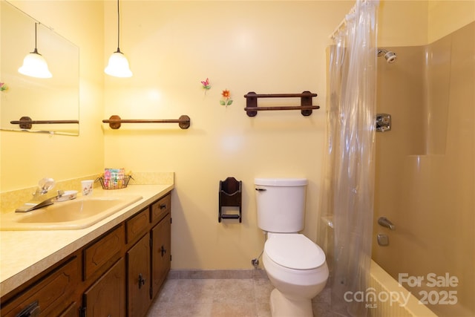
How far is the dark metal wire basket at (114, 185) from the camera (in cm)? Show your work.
Edge pixels: (95, 181), (129, 181)
Physical span ≈ 26.9 cm
Span in pixels = 129 - 95 = 34 px
Focal length ≈ 190 px
Distance from the camera = focal length * physical span / span in pixels = 190 * 26.9 / 34 = 150.3 cm
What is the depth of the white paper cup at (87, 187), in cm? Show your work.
Edge pixels: (87, 179), (87, 195)
Physical span ≈ 10.0 cm
Span in pixels = 195 - 179 = 16 px
Distance from the camera = focal length * physical span / span in pixels = 190 * 10.0 / 16 = 118.8 cm
